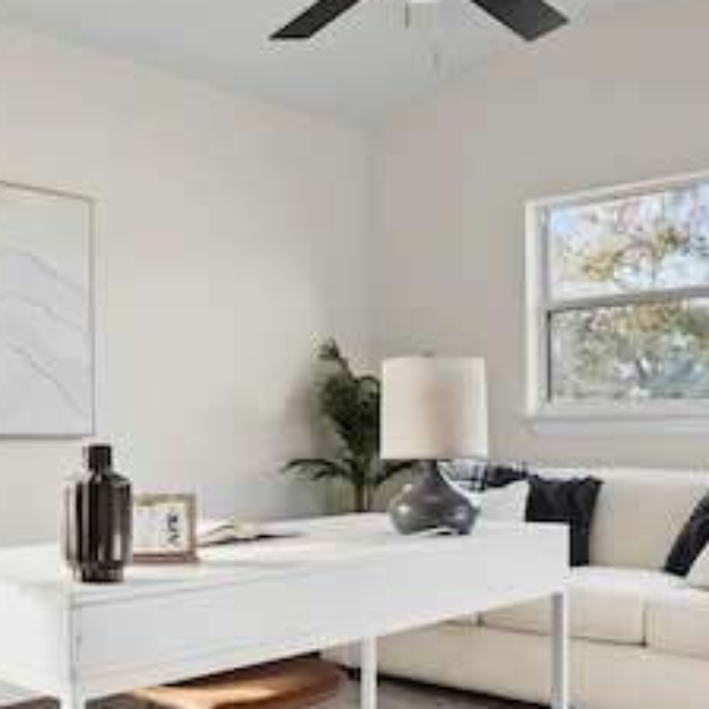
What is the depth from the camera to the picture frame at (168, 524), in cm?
186.1
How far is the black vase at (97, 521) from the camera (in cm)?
164.9
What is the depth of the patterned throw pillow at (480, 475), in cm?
445.3
